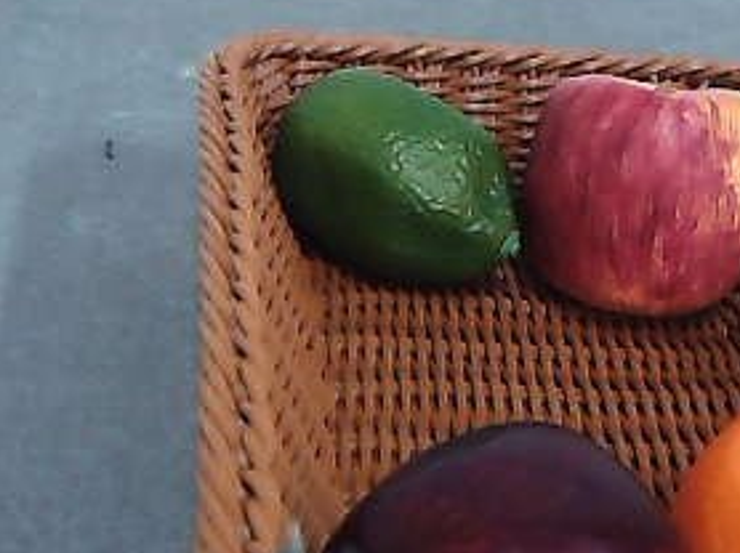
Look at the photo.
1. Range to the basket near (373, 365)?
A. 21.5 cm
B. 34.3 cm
B
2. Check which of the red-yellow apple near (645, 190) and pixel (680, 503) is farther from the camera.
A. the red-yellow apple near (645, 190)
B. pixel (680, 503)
A
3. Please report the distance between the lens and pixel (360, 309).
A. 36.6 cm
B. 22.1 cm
A
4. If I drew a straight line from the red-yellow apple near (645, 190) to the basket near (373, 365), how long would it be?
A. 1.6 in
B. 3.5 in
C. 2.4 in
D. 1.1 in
B
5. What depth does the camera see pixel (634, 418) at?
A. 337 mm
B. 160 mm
A
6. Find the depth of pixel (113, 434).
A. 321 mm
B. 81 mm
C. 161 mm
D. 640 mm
A
